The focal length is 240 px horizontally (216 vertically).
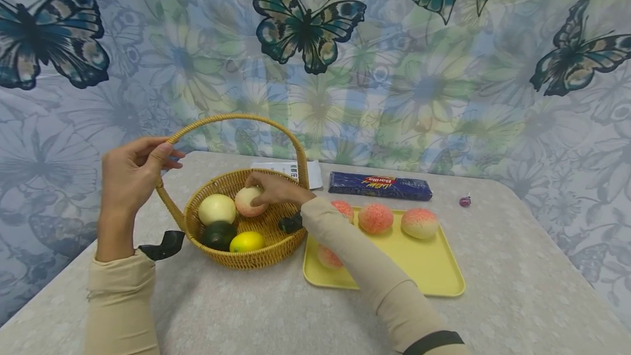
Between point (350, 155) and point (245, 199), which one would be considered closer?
point (245, 199)

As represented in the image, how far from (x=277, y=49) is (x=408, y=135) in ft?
1.350

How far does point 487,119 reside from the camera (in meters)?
0.592

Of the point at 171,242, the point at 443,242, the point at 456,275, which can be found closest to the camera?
the point at 171,242

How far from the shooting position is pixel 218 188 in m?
0.561

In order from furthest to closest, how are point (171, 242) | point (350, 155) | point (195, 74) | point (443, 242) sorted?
point (350, 155) > point (195, 74) > point (443, 242) > point (171, 242)

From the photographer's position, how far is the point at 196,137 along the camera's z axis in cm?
76.6

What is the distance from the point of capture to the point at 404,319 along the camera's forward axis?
0.849ft

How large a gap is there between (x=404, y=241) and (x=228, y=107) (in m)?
0.570

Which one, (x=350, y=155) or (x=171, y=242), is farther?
(x=350, y=155)

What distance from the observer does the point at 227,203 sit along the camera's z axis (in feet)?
1.657

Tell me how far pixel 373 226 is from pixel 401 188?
0.565 feet

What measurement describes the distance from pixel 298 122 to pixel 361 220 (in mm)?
352

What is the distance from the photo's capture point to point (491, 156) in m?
0.663

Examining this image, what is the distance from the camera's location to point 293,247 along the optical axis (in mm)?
476

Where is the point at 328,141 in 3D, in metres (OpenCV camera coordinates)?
(0.040, -0.121, 0.717)

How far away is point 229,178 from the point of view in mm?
568

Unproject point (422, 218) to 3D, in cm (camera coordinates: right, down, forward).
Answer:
(22.4, 9.7, 49.8)

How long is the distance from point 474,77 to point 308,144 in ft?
1.494

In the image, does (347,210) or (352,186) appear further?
(352,186)

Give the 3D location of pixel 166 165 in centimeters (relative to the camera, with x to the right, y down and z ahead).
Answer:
(-22.0, -2.0, 36.5)

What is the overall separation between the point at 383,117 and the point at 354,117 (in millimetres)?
74

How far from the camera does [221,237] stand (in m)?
0.423
